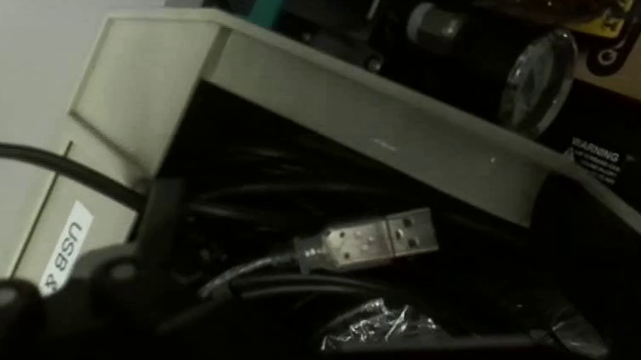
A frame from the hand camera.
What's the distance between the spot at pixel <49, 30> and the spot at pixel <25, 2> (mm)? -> The distance is about 34 millimetres.
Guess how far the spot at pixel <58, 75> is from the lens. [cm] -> The camera is 56.8 centimetres from the spot at pixel <58, 75>.
